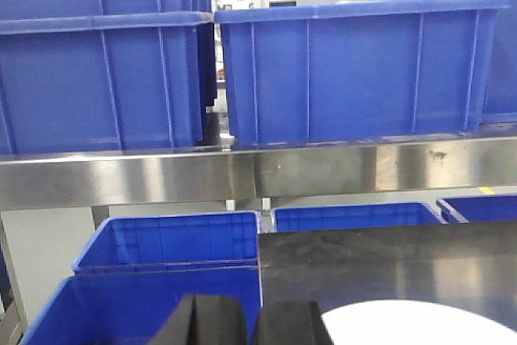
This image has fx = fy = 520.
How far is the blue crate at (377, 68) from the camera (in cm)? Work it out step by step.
True size: about 32.8 cm
Edges: (226, 79), (489, 61)
Size in pixels = sqrt((489 - 226)^2 + (79 - 61)^2) = 264 px
Distance from the camera = focal length * true size / size in pixels = 520 * 32.8 / 264 = 64.6 cm
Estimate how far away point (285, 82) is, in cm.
66.2
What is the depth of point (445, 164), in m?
0.611
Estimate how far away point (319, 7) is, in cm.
59.4
